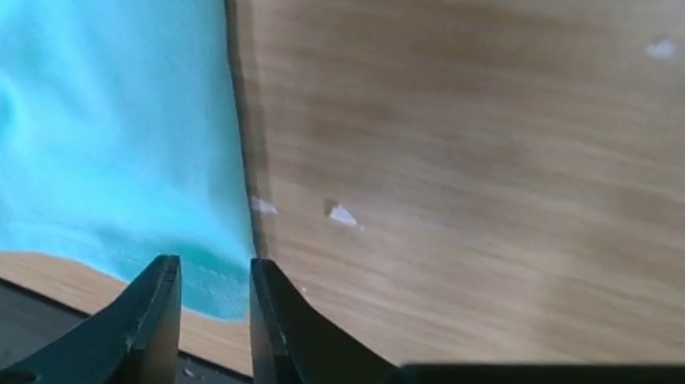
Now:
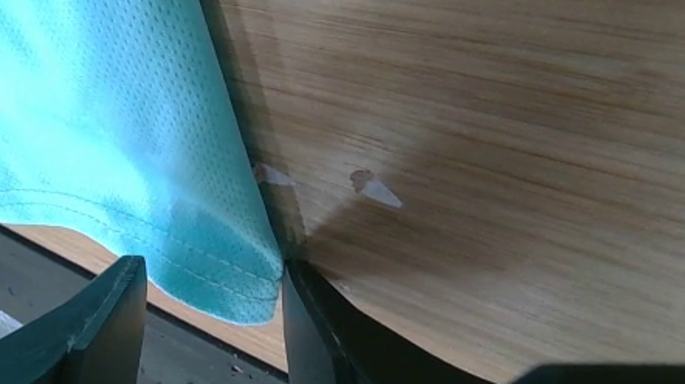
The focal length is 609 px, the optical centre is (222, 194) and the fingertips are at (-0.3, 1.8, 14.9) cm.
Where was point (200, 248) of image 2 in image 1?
[194, 262]
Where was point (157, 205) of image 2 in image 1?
[156, 230]
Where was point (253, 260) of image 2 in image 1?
[238, 270]
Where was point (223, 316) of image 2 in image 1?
[211, 315]
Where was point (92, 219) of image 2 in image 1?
[82, 244]
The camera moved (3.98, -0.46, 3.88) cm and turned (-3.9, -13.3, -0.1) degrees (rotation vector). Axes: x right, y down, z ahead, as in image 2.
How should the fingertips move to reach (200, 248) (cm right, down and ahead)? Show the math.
Same point in image 1: (194, 262)
Lens distortion: small
Without the rotation = (194, 262) rotated by (3.9, 13.3, 0.1) degrees = (336, 221)
Disparity in x = 336 − 200 = 136 px
Pixels from centre = 336 − 222 = 114 px
Depth = (focal length × move right − pixels from centre × move ahead) ÷ disparity = (609 × 3.98 − 114 × 3.88) ÷ 136 = (2423.82 − 442.32) ÷ 136 = 1981.5 ÷ 136 = 14.6 cm
Right of the camera = (x − centre x) × depth ÷ focal length = (200 − 222) × 14.6 ÷ 609 = -0.5 cm
Down from the camera = (y − centre y) × depth ÷ focal length = (248 − 194) × 14.6 ÷ 609 = 1.3 cm
From the fingertips = (right, down, depth) − fingertips = (-0.5, 1.3, 14.6) − (-0.3, 1.8, 14.9) = (-0.2, -0.5, -0.3) cm
Between the fingers? yes
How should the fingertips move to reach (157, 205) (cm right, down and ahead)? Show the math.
Same point in image 1: (156, 230)
Lens distortion: small
Without the rotation = (156, 230) rotated by (3.9, 13.3, 0.1) degrees = (298, 188)
Disparity in x = 298 − 157 = 141 px
Pixels from centre = 298 − 222 = 76 px
Depth = (focal length × move right − pixels from centre × move ahead) ÷ disparity = (609 × 3.98 − 76 × 3.88) ÷ 141 = (2423.82 − 294.88) ÷ 141 = 2128.94 ÷ 141 = 15.1 cm
Right of the camera = (x − centre x) × depth ÷ focal length = (157 − 222) × 15.1 ÷ 609 = -1.6 cm
Down from the camera = (y − centre y) × depth ÷ focal length = (205 − 194) × 15.1 ÷ 609 = 0.3 cm
From the fingertips = (right, down, depth) − fingertips = (-1.6, 0.3, 15.1) − (-0.3, 1.8, 14.9) = (-1.3, -1.5, 0.2) cm
Between the fingers? maybe
